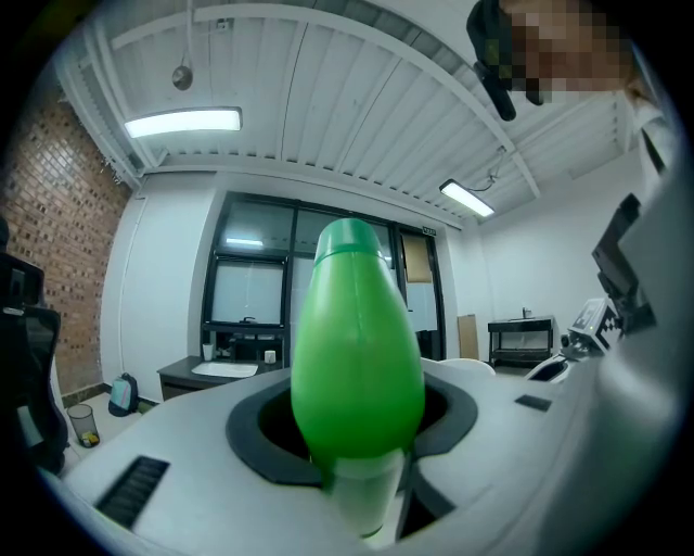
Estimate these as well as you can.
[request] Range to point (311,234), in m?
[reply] The camera is 2.088 meters from point (311,234).
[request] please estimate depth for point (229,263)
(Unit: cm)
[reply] Estimated at 160.5 centimeters.
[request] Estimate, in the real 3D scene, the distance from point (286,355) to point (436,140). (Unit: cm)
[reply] That's roughly 286.8 centimeters.
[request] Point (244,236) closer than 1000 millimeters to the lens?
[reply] No
